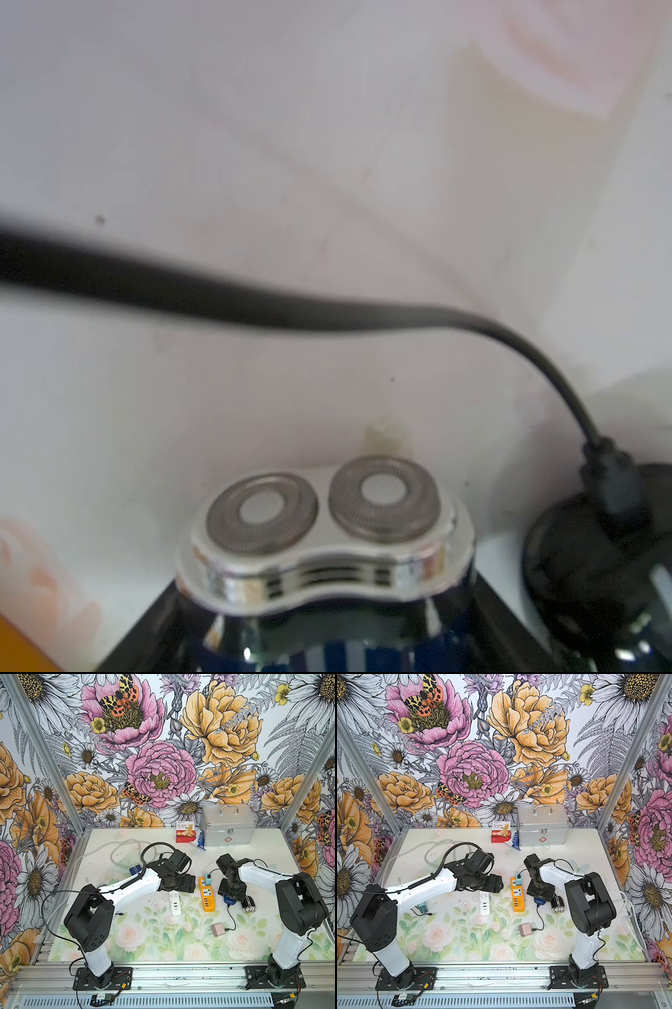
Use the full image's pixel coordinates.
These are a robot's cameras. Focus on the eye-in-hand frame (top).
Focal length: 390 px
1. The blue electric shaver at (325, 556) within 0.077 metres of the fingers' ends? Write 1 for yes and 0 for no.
1
